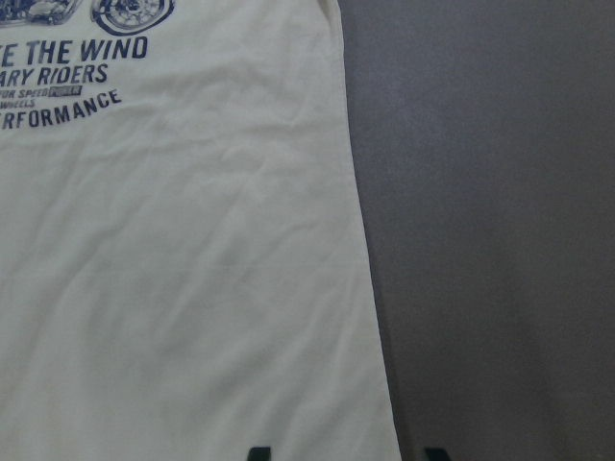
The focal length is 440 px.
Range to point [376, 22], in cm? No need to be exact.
About 27 centimetres
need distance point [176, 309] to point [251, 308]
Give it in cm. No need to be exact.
About 3 centimetres
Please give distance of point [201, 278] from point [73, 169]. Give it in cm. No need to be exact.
About 9 centimetres
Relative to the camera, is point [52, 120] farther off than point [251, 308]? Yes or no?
Yes
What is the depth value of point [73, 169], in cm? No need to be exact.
About 23 centimetres
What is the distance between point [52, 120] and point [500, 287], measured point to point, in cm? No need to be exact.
About 25 centimetres
